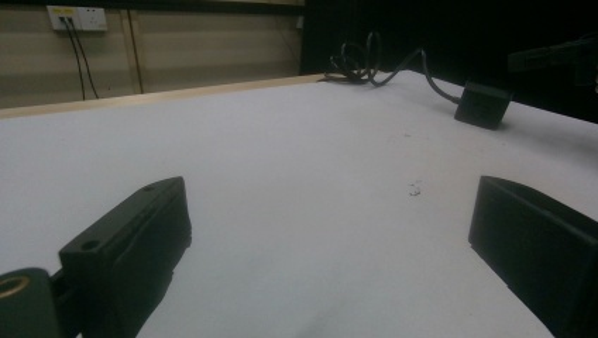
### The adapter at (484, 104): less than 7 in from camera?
Nope

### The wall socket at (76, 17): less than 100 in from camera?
Yep

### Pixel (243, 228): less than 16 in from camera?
Yep

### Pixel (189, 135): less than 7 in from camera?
Nope

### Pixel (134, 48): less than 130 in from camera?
Yep

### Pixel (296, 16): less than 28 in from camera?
Nope

